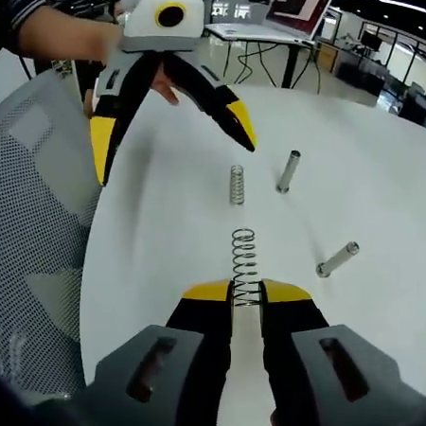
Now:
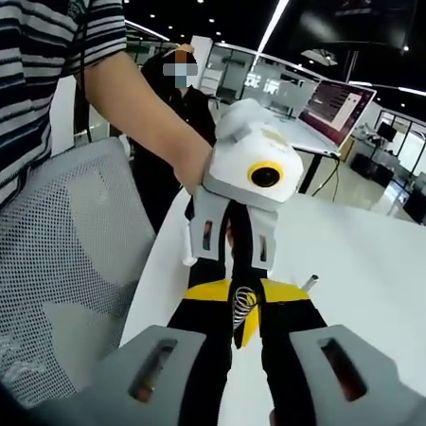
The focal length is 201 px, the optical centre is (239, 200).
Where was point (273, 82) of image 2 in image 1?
[242, 7]
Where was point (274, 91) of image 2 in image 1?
[245, 15]
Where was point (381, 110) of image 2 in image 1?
[362, 21]
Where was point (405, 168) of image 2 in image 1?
[396, 77]
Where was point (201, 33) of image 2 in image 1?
out of view
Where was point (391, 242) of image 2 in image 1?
[388, 135]
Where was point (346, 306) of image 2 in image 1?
[346, 193]
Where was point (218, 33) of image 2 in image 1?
out of view
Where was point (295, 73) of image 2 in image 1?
out of view
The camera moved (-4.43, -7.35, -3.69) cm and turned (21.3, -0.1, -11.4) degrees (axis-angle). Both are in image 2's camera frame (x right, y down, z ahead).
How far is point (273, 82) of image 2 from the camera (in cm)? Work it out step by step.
Same point in image 1: (242, 7)
Lens distortion: too large to triangulate
Estimated depth ~ 456.6 cm
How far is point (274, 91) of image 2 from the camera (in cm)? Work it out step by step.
Same point in image 1: (245, 15)
Lens distortion: too large to triangulate
Estimated depth ~ 465.9 cm
